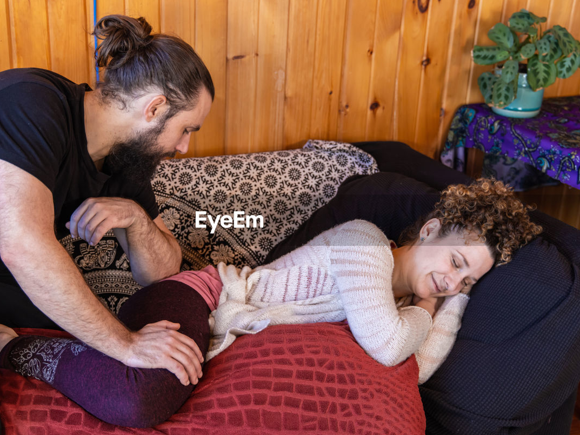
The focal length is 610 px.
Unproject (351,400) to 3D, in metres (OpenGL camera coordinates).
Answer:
(0.12, -0.37, -1.25)

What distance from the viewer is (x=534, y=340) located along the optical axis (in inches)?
57.7

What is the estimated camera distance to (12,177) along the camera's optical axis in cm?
113

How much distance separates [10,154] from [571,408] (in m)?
1.49

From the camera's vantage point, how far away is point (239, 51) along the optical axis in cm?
202

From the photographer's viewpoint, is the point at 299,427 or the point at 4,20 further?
the point at 4,20

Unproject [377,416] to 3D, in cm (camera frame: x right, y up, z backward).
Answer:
(18, -40, -124)

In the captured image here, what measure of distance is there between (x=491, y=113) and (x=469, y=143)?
0.51 feet

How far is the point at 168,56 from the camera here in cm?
135

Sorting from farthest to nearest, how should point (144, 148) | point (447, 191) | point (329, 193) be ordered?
point (329, 193) → point (447, 191) → point (144, 148)

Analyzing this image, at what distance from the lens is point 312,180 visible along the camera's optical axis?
2011 millimetres

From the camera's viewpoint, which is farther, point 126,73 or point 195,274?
point 195,274

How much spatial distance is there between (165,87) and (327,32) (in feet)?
3.13

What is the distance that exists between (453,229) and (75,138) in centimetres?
95

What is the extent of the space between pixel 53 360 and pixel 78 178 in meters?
0.43

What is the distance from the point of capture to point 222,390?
1240 mm

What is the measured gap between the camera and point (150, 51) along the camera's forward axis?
4.44 feet

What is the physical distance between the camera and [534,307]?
149cm

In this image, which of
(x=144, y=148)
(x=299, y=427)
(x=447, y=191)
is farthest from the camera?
(x=447, y=191)

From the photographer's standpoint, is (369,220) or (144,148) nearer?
(144,148)

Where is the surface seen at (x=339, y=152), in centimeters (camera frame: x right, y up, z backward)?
(17, 23, -213)

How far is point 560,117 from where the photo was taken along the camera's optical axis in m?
2.31

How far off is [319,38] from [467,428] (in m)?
1.35
